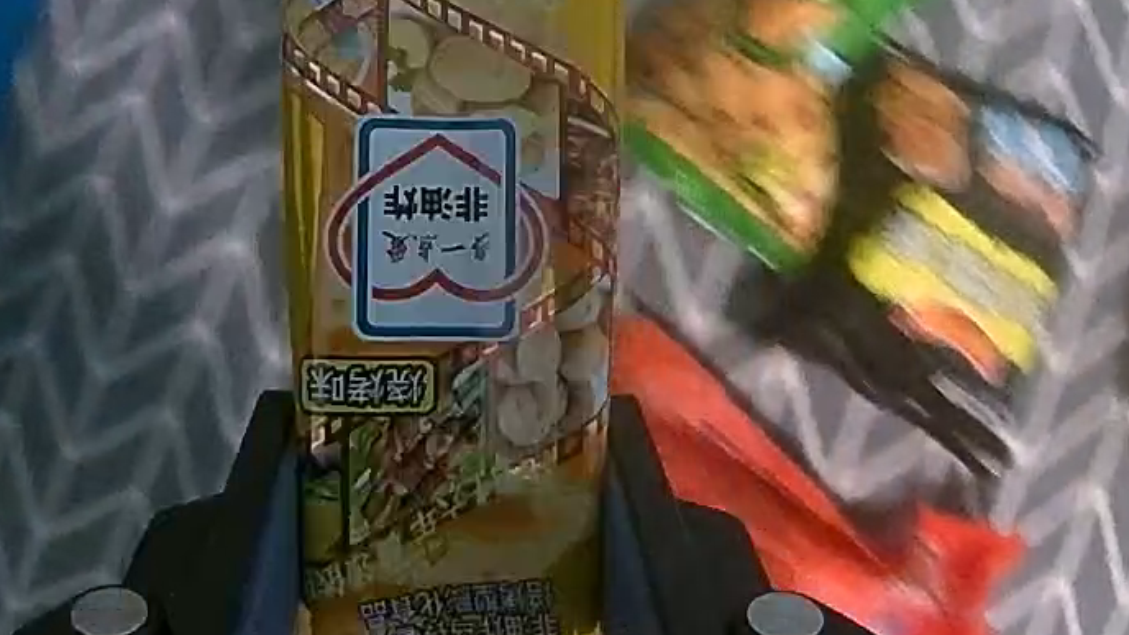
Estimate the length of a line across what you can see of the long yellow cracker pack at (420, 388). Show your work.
Real span ≈ 3.3 cm
Edges: (296, 388), (606, 388)
Span in the image = 606 − 296 = 310 px
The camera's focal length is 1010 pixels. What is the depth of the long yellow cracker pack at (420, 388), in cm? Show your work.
Distance from the camera = focal length × real span / span in the image = 1010 × 3.3 / 310 = 10.8 cm
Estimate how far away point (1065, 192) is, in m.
0.254
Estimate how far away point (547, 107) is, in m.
0.105
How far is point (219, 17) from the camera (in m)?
0.321
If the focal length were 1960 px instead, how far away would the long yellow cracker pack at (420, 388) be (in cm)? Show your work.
Distance from the camera = focal length × real span / span in the image = 1960 × 3.3 / 310 = 20.9 cm
